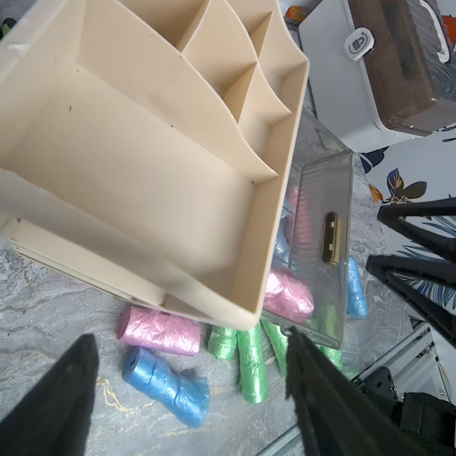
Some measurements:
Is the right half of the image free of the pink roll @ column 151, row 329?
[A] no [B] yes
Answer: B
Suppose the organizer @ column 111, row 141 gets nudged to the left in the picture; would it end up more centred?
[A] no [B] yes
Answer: A
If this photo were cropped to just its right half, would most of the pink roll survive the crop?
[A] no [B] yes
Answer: A
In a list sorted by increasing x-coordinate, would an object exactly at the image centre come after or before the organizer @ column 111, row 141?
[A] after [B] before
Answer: A
